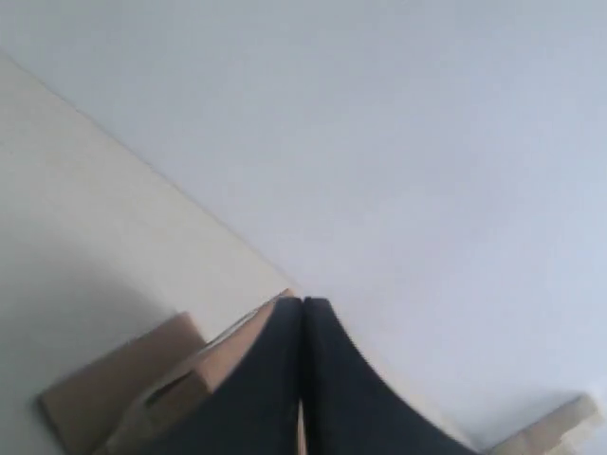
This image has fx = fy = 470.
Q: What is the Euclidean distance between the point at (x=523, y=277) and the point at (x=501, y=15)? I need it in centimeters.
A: Straight line: 41.8 centimeters.
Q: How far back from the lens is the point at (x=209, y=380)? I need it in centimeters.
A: I'd estimate 27.4 centimeters.
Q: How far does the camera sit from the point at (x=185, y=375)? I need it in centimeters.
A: 26.9 centimeters from the camera.
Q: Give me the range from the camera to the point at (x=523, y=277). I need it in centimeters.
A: The point at (x=523, y=277) sits about 77.5 centimeters away.
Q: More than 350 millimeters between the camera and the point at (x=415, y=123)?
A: Yes
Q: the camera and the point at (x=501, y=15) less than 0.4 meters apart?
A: No
